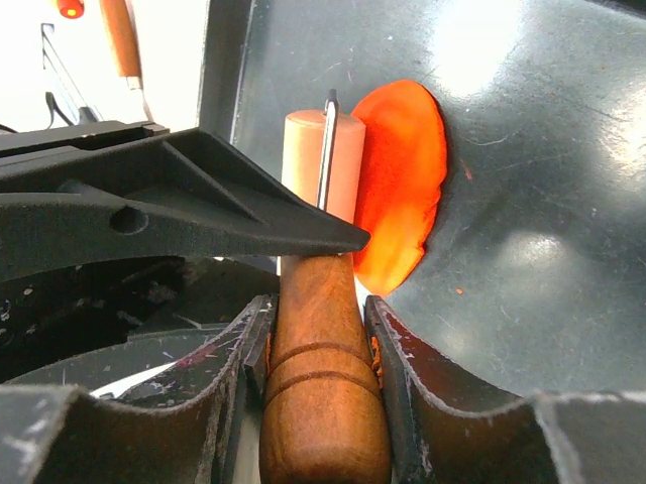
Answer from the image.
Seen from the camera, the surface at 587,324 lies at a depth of 16.8 centimeters.
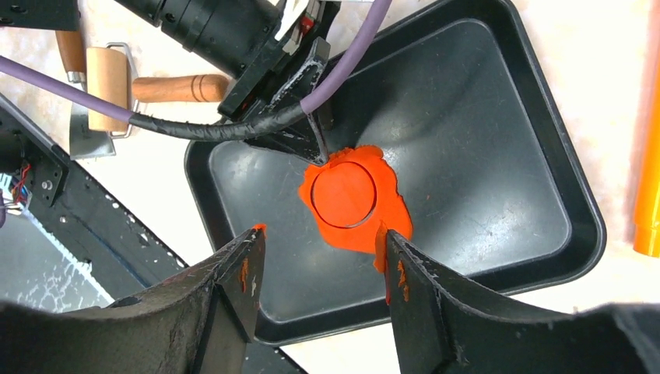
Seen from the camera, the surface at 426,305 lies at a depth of 8.3 centimeters.
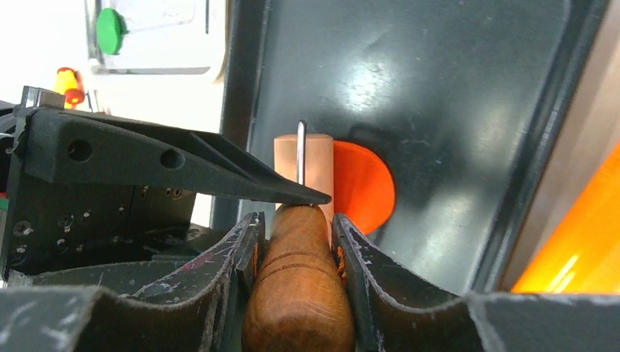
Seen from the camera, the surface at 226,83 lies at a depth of 29.9 centimeters.
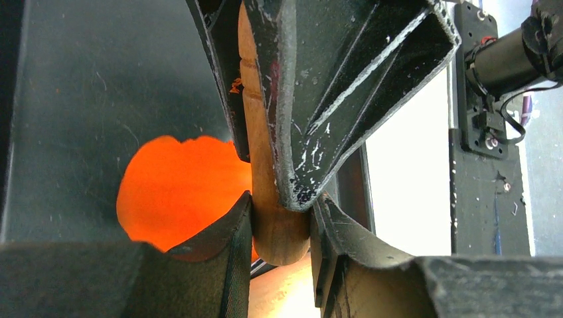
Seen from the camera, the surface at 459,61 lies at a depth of 33.5 centimeters.
